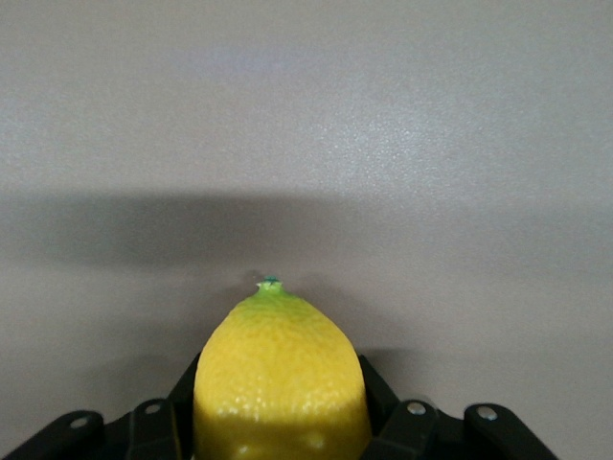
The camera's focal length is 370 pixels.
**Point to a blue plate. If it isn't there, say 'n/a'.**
n/a

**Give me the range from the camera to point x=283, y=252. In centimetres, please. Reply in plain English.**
In camera coordinates, point x=283, y=252 has a depth of 15.1 centimetres.

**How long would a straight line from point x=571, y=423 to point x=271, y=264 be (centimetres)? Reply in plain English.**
The actual distance between point x=571, y=423 and point x=271, y=264 is close to 14.9 centimetres.

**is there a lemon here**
yep

